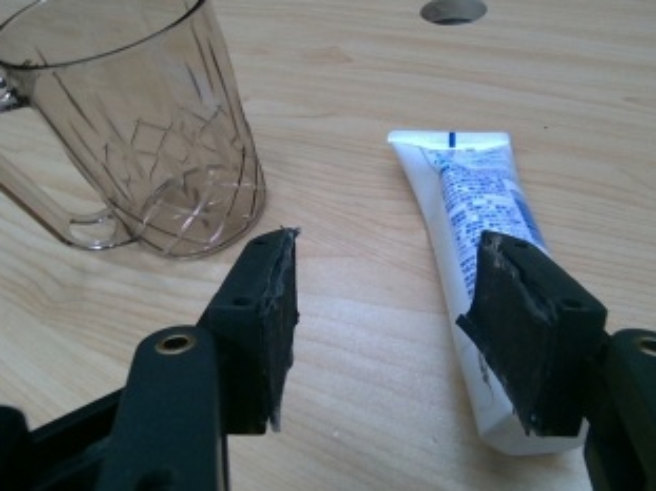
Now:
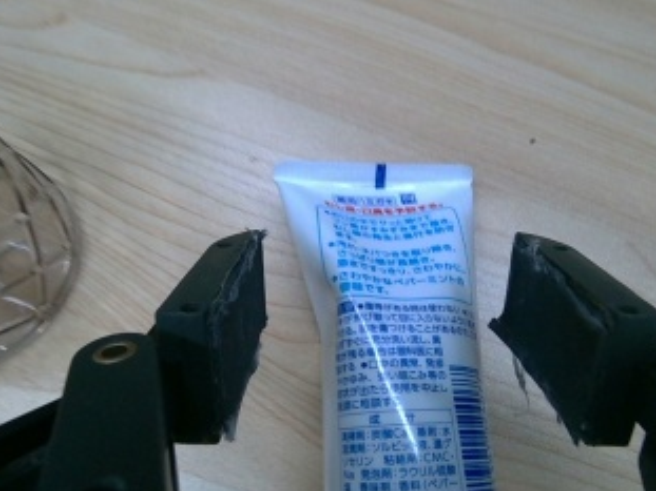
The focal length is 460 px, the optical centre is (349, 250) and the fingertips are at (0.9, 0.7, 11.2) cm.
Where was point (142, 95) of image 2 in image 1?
[297, 127]
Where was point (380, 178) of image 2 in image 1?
[452, 140]
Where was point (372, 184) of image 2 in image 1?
[447, 144]
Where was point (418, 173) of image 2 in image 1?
[475, 137]
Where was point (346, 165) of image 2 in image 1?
[431, 133]
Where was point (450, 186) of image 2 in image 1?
[496, 144]
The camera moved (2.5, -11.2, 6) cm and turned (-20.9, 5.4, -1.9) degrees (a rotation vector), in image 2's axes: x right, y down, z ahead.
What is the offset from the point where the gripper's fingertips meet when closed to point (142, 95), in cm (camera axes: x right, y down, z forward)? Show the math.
Same point in image 1: (297, 127)
Lens distortion: small
Without the rotation = (297, 127) rotated by (20.9, -5.4, 1.9) degrees = (246, -90)
Shift in y = -90 - 95 = -185 px
Pixels from centre = -90 - 250 = -340 px
Depth = (focal length · move down - pixels from centre · move ahead) / shift = (460 · (-11.2) - (-340) · 6) / (-185) = (-5152 - (-2040)) / (-185) = -3112 / (-185) = 16.8 cm
Right of the camera = (x - centre x) · depth / focal length = (142 - 349) · 16.8 / 460 = -7.6 cm
Down from the camera = (y - centre y) · depth / focal length = (95 - 250) · 16.8 / 460 = -5.7 cm
From the fingertips = (right, down, depth) - fingertips = (-7.6, -5.7, 16.8) - (0.9, 0.7, 11.2) = (-8.5, -6.4, 5.6) cm
Between the fingers? no
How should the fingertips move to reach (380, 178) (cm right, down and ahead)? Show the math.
Same point in image 1: (452, 140)
Lens distortion: small
Without the rotation = (452, 140) rotated by (20.9, -5.4, 1.9) degrees = (428, -56)
Shift in y = -56 - 178 = -234 px
Pixels from centre = -56 - 250 = -306 px
Depth = (focal length · move down - pixels from centre · move ahead) / shift = (460 · (-11.2) - (-306) · 6) / (-234) = (-5152 - (-1836)) / (-234) = -3316 / (-234) = 14.2 cm
Right of the camera = (x - centre x) · depth / focal length = (380 - 349) · 14.2 / 460 = 1.0 cm
Down from the camera = (y - centre y) · depth / focal length = (178 - 250) · 14.2 / 460 = -2.2 cm
From the fingertips = (right, down, depth) - fingertips = (1.0, -2.2, 14.2) - (0.9, 0.7, 11.2) = (0.1, -2.9, 3.0) cm
Between the fingers? no
